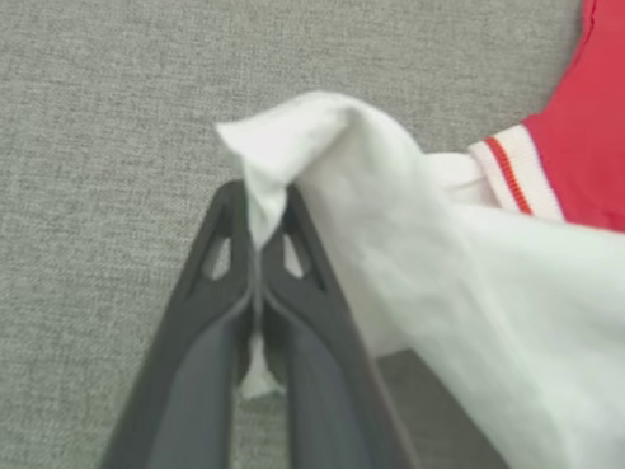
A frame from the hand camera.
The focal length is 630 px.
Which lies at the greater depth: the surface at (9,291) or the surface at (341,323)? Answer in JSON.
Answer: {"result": "surface at (9,291)"}
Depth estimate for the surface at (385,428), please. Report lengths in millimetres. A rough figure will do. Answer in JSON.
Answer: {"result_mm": 68}
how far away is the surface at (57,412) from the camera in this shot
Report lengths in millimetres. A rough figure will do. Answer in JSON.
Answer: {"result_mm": 131}
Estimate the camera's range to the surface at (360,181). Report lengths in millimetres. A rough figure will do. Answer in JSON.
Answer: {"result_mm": 95}
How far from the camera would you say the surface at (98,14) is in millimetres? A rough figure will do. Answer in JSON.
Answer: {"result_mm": 186}
